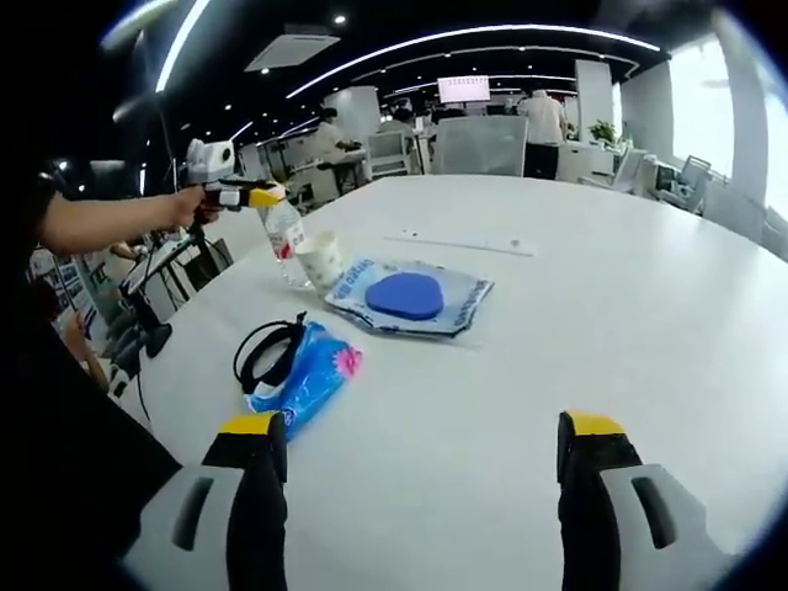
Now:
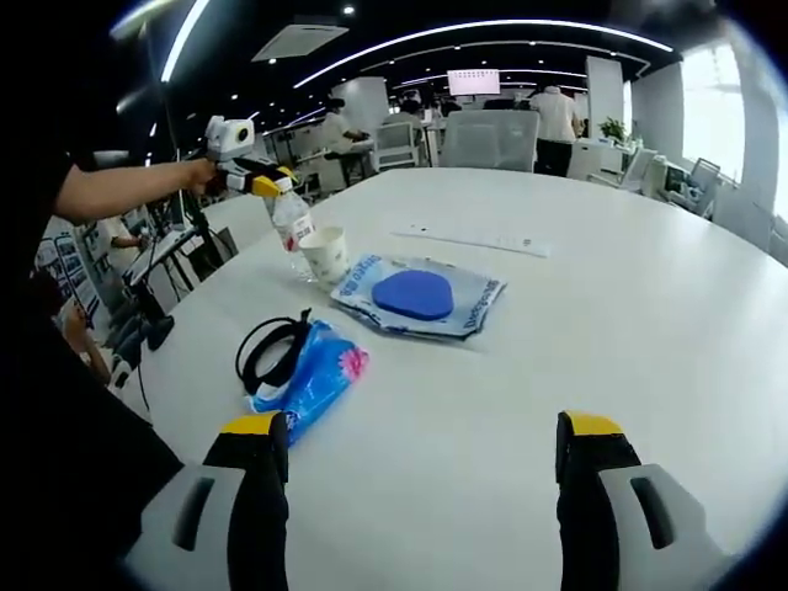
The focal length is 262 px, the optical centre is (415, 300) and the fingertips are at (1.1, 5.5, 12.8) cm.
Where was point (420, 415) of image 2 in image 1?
[413, 410]
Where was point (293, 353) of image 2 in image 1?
[289, 354]
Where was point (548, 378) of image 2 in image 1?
[538, 372]
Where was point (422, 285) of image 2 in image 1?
[413, 286]
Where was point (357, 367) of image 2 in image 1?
[351, 365]
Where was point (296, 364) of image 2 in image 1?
[292, 364]
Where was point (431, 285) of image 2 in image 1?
[422, 286]
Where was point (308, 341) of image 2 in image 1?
[303, 342]
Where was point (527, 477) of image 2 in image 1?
[524, 475]
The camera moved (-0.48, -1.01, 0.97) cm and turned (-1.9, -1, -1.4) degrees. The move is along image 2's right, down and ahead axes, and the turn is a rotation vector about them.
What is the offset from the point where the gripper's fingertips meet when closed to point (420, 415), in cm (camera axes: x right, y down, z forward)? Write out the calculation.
Same point in image 1: (413, 410)
Lens distortion: too large to triangulate
Depth by eye ≈ 21.9 cm
Right of the camera ≈ 0.5 cm
Down from the camera ≈ 10.4 cm
From the fingertips = (right, down, depth) - fingertips = (0.5, 10.4, 21.9) - (1.1, 5.5, 12.8) = (-0.6, 4.9, 9.1) cm
Would the fingertips close on that exact spot? no
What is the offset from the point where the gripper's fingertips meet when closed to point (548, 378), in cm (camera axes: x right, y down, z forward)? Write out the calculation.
Same point in image 1: (538, 372)
Lens distortion: too large to triangulate
Depth by eye ≈ 22.3 cm
Right of the camera ≈ 13.0 cm
Down from the camera ≈ 7.6 cm
From the fingertips = (right, down, depth) - fingertips = (13.0, 7.6, 22.3) - (1.1, 5.5, 12.8) = (11.9, 2.1, 9.5) cm
Would the fingertips close on that exact spot? no
